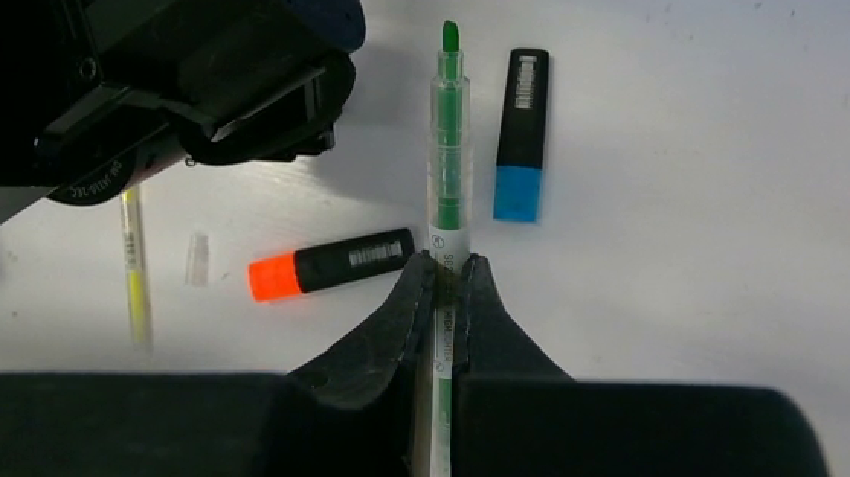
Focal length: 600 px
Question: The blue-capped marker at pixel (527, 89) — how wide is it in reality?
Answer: 26 mm

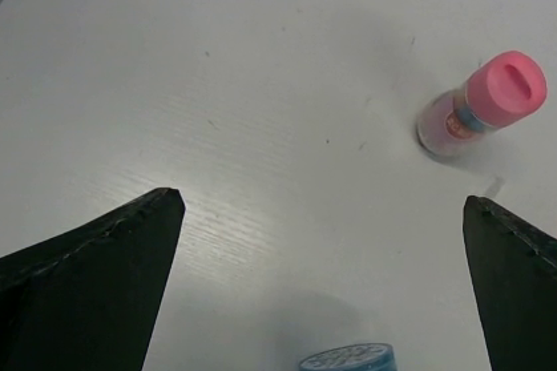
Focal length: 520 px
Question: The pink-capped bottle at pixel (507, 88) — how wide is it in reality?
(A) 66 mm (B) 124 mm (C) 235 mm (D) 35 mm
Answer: D

